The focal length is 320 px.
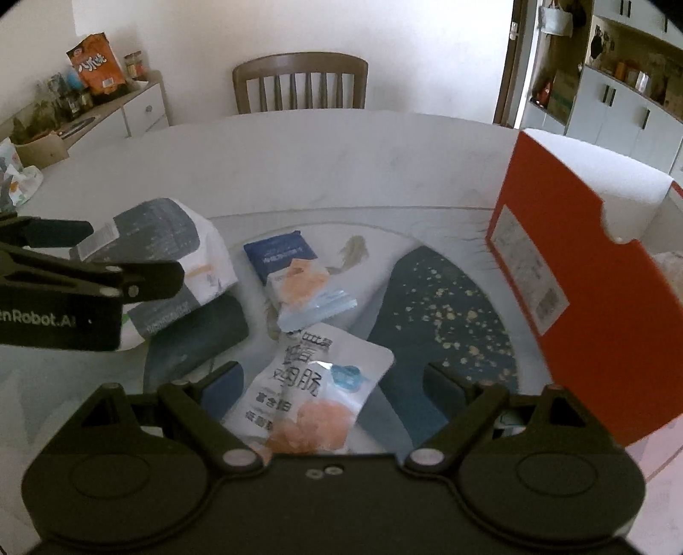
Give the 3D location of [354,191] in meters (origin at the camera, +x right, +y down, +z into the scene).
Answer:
(0.019, -0.099, 0.304)

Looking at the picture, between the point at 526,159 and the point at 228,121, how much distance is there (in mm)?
457

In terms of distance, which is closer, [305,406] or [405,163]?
[305,406]

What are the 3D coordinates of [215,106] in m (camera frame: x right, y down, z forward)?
(-0.439, -0.681, 0.970)

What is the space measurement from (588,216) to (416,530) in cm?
17.9

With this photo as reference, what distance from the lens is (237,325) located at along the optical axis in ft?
0.666

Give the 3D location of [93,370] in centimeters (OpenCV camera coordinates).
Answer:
(-17.2, 5.6, 17.4)

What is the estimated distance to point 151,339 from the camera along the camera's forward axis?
0.193m

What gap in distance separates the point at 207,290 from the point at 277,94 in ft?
3.354

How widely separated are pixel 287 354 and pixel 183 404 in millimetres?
109

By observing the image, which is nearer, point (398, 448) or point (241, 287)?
point (398, 448)

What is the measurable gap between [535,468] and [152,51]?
1322 mm

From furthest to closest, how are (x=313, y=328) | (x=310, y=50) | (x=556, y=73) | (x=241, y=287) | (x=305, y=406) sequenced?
1. (x=556, y=73)
2. (x=310, y=50)
3. (x=241, y=287)
4. (x=313, y=328)
5. (x=305, y=406)

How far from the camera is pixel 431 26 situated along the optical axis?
2.548ft

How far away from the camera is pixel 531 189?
0.594 feet

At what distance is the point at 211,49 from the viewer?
0.796 meters

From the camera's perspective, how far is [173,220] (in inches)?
7.17

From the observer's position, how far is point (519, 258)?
208 mm

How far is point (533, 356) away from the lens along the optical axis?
0.184 metres

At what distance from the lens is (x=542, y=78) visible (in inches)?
72.21

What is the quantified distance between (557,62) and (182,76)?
9.064ft

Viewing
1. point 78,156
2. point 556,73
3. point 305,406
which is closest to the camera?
point 305,406

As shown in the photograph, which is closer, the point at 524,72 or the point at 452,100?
the point at 452,100
